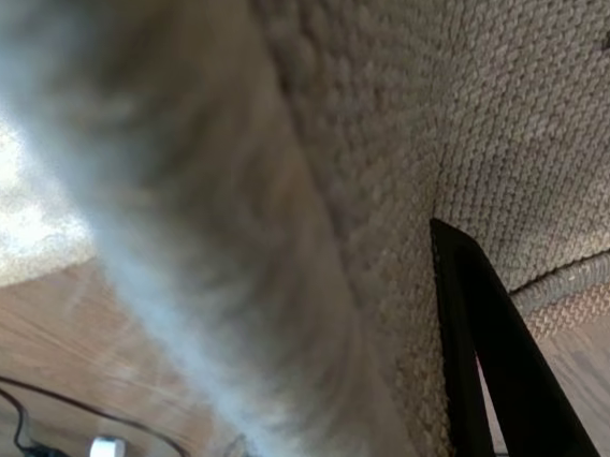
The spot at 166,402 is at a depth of 29 inches.
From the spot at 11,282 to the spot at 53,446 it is 18 inches.
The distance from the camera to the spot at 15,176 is 17 inches.
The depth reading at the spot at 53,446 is 36 inches.
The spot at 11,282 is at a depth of 21 inches.
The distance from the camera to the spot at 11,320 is 24 inches.
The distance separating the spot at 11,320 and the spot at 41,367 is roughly 4 inches.
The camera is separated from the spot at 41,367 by 27 inches.
